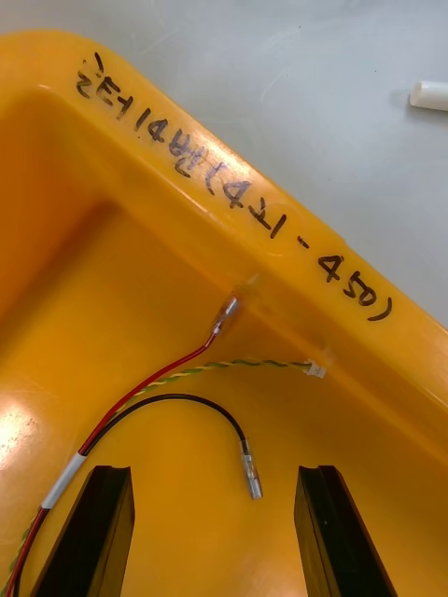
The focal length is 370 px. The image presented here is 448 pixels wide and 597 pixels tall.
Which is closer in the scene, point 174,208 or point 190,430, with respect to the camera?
point 174,208

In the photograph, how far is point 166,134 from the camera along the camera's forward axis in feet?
0.271

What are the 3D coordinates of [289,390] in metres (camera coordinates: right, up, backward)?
(0.030, -0.037, -0.149)

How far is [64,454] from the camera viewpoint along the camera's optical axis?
141mm

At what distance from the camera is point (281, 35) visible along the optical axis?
15.5cm

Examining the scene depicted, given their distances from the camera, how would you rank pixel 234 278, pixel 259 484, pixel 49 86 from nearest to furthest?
pixel 49 86
pixel 234 278
pixel 259 484

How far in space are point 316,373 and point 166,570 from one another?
0.318 feet

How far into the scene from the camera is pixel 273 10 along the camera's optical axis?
0.156 metres

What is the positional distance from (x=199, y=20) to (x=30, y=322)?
5.61 inches

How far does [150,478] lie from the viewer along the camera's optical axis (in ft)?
0.471

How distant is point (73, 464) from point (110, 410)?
2.3 cm

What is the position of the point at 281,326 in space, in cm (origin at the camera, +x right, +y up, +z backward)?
(2.4, -1.0, -13.8)

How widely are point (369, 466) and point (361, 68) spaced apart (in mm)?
169

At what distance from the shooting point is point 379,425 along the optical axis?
0.151 metres

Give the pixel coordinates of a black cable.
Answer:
(184, 397)

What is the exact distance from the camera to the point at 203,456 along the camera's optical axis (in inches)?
5.73

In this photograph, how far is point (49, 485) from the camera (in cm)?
14.0

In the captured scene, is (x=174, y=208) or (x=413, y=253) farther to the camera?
(x=413, y=253)
